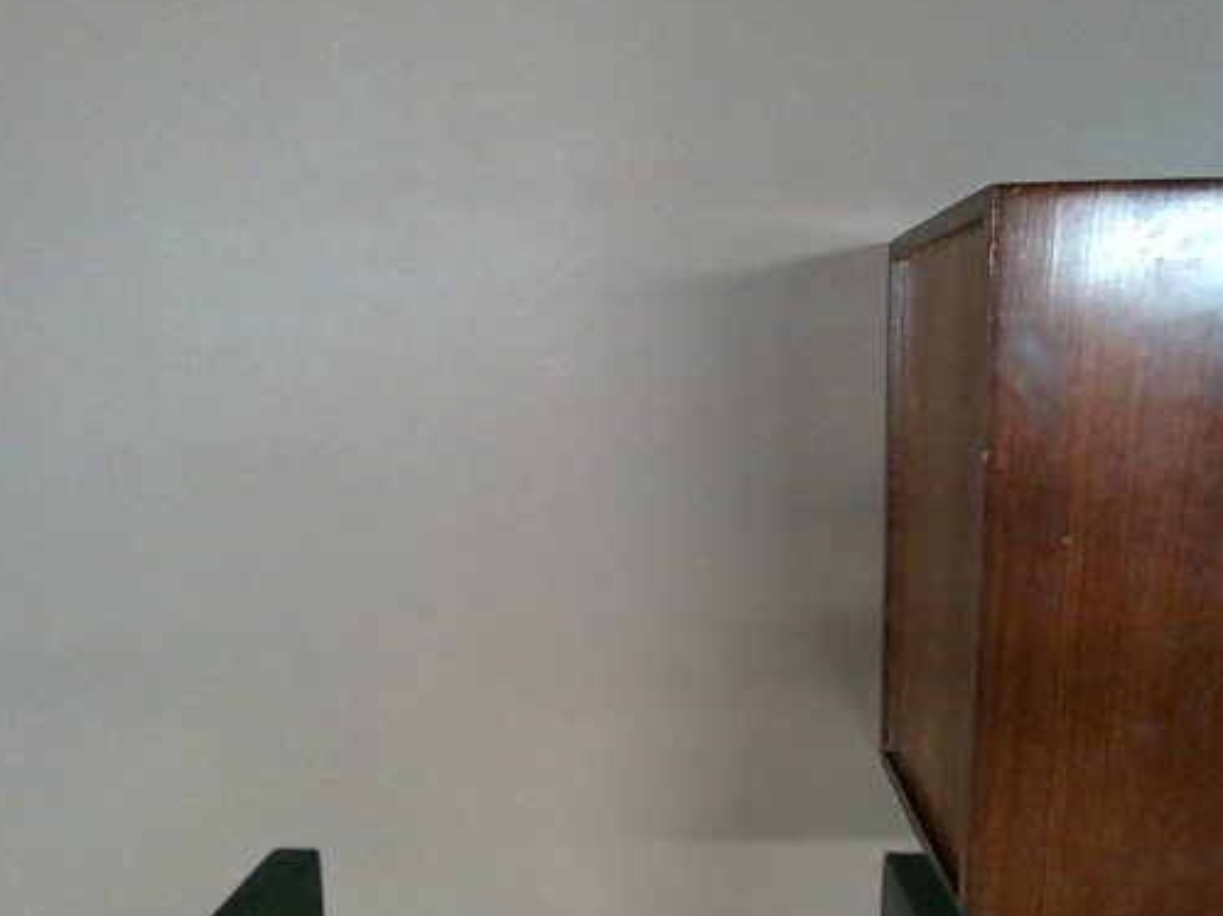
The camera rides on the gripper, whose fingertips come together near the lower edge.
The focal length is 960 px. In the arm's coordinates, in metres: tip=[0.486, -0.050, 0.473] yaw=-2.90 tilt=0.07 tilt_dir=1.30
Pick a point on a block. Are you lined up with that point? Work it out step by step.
Block: pixel (1162, 593)
Going straight down, the gripper lands at: (671, 527)
Error right in the picture ≈ 0.224 m
Error up in the picture ≈ -0.004 m
Picture right, in the arm's axes = (cos(yaw), sin(yaw)) = (cos(-2.90), sin(-2.90)) = (-0.971, -0.239)
Picture up, in the arm's axes = (-sin(yaw), cos(yaw)) = (0.239, -0.971)
Move = error right × picture right + error up × picture up = 0.224 × (-0.971, -0.239) + (-0.004) × (0.239, -0.971) = (-0.218, -0.050) m
Target = tip + move = (0.486, -0.050) + (-0.218, -0.050) = (0.268, -0.100) m
Distance to move = √((-0.218)² + (-0.050)²) = 0.224 m
Lined up (within 0.02 m)? 0.224 ≥ 0.02, so no
